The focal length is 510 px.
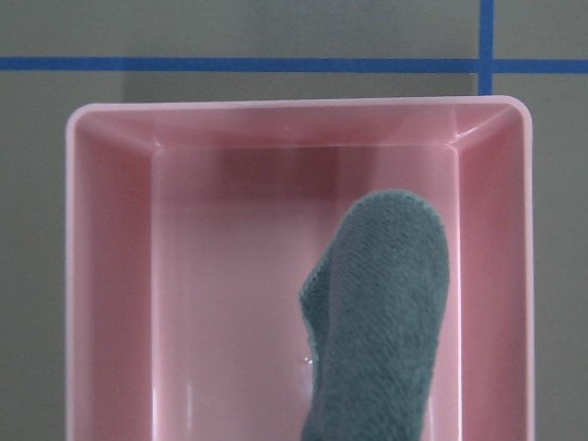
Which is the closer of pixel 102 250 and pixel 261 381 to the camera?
pixel 102 250

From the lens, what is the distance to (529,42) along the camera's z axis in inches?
14.15

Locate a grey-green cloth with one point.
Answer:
[381,319]

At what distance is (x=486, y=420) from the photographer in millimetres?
324

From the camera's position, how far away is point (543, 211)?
1.183 feet

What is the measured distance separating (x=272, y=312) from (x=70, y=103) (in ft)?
0.711

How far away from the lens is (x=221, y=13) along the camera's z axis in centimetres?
37.3

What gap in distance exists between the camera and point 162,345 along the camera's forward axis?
1.232 feet

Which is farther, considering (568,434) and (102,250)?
(568,434)

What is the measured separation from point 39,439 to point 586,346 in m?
0.408

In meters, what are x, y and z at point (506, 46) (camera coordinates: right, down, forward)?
(0.155, -0.127, 0.360)

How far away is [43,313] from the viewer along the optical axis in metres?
0.384

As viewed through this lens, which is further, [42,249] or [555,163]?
[42,249]

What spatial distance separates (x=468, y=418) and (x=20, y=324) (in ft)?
1.101

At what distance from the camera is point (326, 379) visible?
0.593ft

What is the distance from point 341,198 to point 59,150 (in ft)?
0.698

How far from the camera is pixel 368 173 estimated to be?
366 mm

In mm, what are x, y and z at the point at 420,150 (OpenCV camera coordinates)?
(92, -51, 363)
